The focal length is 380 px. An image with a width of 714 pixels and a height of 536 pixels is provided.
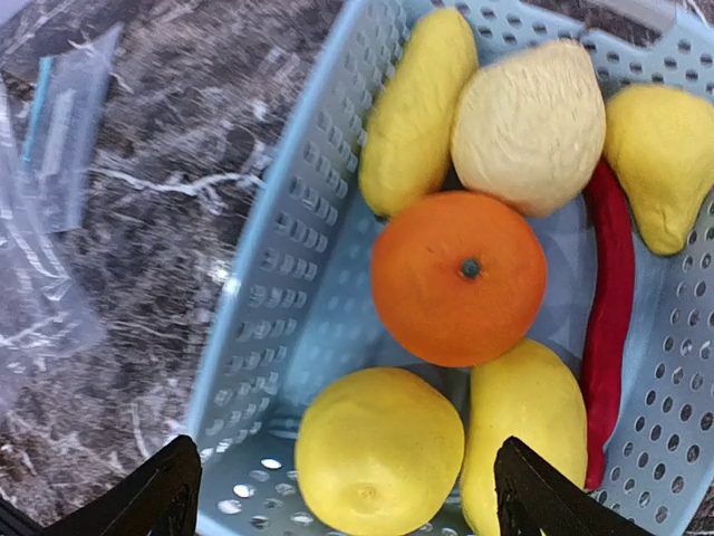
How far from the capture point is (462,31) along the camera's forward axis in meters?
0.166

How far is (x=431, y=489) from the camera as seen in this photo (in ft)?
0.417

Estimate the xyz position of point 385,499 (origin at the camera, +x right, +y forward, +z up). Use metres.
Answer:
(0.014, 0.125, -0.086)

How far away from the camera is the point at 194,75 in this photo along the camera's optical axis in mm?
247

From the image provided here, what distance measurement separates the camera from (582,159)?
128 mm

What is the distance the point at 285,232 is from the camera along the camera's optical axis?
0.148 meters

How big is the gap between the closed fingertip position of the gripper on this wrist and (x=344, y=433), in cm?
4.3

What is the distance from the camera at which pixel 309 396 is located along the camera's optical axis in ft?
0.674

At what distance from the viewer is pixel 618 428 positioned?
0.533 ft

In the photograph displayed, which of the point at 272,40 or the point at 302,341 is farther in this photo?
the point at 272,40

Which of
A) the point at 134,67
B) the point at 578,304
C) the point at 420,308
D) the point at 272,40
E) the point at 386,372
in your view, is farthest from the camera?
the point at 134,67

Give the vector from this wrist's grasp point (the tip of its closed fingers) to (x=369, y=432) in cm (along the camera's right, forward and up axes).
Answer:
(0.8, 4.0, -0.9)

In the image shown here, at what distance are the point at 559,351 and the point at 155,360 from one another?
0.820ft

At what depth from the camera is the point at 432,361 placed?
14.9 cm

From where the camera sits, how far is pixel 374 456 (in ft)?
0.425

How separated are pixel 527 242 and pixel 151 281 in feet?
0.748

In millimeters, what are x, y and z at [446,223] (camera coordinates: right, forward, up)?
(37, 137, 16)

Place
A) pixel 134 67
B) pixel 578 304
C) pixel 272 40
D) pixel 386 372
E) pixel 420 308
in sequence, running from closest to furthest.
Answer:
pixel 420 308, pixel 386 372, pixel 578 304, pixel 272 40, pixel 134 67

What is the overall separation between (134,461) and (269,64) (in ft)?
0.998

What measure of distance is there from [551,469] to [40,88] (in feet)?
1.667

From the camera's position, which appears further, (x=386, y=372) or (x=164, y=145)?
(x=164, y=145)

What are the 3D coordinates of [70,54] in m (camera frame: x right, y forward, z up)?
(-0.297, 0.291, 0.230)

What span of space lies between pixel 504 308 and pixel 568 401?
0.058 meters

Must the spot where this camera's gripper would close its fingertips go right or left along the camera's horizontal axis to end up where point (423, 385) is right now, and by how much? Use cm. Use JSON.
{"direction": "right", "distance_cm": 3.2}

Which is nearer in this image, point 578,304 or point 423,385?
point 423,385

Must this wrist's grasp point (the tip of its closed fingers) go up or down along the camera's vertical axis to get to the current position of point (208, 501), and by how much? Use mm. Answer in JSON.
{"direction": "down", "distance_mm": 47}

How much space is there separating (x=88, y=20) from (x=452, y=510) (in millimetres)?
538
